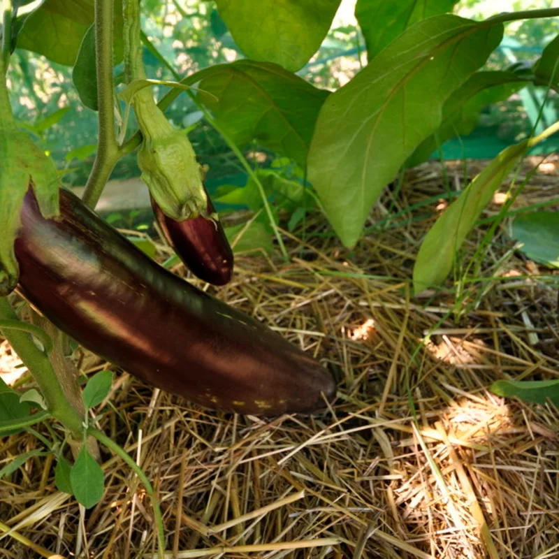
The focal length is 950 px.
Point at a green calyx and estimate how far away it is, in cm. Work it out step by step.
Position in the image: (168, 163)
Opposite edges: (139, 92), (191, 218)
Size in pixels = sqrt((191 - 139)**2 + (218 - 92)**2) = 136 px
Actual size ~ 6.7 cm
Distance from the camera = focal length * actual size / size in pixels = 950 * 6.7 / 136 = 46.8 cm
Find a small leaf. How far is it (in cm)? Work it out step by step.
Position in the image: (461, 220)
Opposite edges: (414, 291), (525, 140)
Size in pixels = sqrt((525 - 414)**2 + (291 - 140)**2) = 187 px
Actual size ~ 12.6 cm
Distance from the camera = focal length * actual size / size in pixels = 950 * 12.6 / 187 = 64.0 cm
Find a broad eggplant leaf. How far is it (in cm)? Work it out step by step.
Position in the image: (390, 114)
Opposite edges: (323, 204), (463, 19)
Size in pixels = sqrt((463 - 323)**2 + (204 - 19)**2) = 232 px
Actual size ~ 15.4 cm
Distance from the camera = focal length * actual size / size in pixels = 950 * 15.4 / 232 = 63.1 cm
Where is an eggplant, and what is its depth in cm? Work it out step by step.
Position in the image: (157, 318)
Opposite edges: (17, 240), (314, 410)
Size in pixels = sqrt((314 - 17)**2 + (410 - 240)**2) = 342 px
Actual size ~ 18.0 cm
Distance from the camera = focal length * actual size / size in pixels = 950 * 18.0 / 342 = 50.0 cm
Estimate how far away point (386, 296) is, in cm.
70.0
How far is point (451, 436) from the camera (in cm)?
58.6
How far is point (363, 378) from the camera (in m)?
0.636
